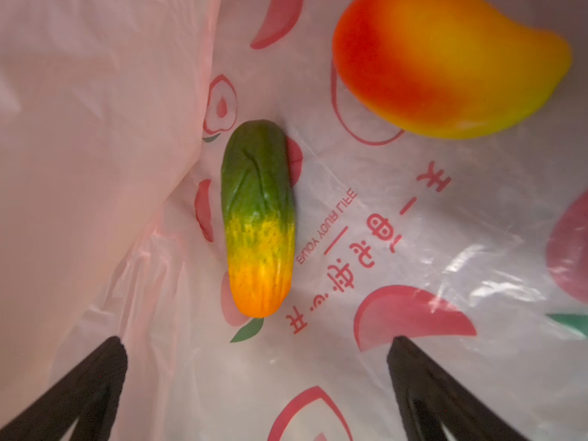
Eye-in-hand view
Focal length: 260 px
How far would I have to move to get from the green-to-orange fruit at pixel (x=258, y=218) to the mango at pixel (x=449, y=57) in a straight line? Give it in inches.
Around 4.6 inches.
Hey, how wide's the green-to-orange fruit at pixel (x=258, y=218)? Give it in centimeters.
It measures about 4.9 centimeters.
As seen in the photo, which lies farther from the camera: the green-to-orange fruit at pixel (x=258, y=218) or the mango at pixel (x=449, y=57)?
It's the green-to-orange fruit.
